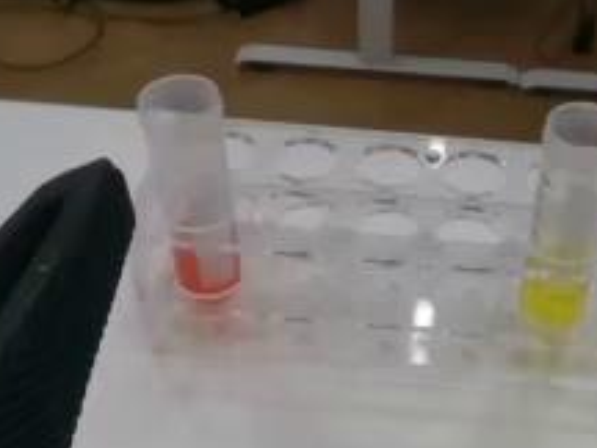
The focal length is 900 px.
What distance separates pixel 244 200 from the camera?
1.313ft

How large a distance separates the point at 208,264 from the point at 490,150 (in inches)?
5.28

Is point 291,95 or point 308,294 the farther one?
point 291,95

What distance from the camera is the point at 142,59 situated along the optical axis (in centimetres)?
196.7

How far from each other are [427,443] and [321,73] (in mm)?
1584

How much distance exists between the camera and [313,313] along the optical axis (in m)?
0.409

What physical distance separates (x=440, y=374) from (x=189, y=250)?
121mm

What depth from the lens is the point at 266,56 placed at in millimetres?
1905

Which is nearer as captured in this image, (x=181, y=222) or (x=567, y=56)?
(x=181, y=222)

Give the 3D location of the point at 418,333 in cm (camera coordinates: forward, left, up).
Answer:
(39.9, -5.5, -4.9)

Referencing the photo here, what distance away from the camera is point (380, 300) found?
0.404 metres

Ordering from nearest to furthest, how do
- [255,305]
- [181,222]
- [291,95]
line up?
1. [181,222]
2. [255,305]
3. [291,95]

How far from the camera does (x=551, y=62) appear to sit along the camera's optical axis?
1.913 m

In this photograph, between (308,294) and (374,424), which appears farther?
(308,294)

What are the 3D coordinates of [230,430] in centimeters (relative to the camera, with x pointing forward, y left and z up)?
(37.6, 2.7, -8.5)

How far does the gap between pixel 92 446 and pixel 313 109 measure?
4.794ft

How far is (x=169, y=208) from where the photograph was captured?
0.370 meters

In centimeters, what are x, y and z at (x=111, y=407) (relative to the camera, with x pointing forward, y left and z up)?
(38.9, 7.7, -7.8)

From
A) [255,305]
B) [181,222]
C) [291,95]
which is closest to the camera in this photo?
[181,222]

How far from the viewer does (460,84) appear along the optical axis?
1847mm

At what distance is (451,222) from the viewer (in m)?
0.384

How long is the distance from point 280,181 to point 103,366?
11.2cm

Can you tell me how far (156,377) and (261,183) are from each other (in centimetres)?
9.6
